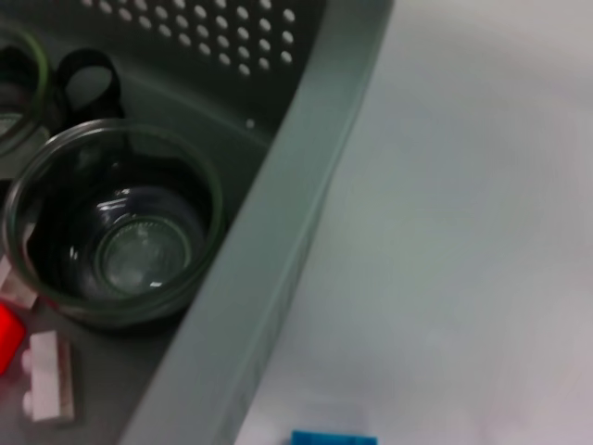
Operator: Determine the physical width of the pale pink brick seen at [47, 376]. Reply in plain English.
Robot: The real-world width of the pale pink brick seen at [47, 376] is close to 0.015m.
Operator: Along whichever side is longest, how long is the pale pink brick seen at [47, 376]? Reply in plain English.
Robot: Taking its longest dimension, the pale pink brick seen at [47, 376] measures about 0.032m.
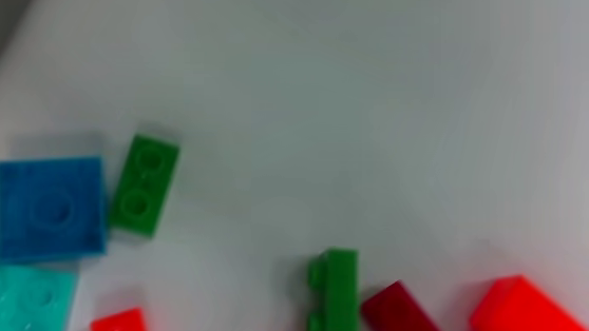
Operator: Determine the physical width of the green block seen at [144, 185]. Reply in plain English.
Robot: The real-world width of the green block seen at [144, 185] is close to 0.016m.
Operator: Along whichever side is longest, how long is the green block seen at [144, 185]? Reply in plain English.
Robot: Taking its longest dimension, the green block seen at [144, 185] measures about 0.032m.
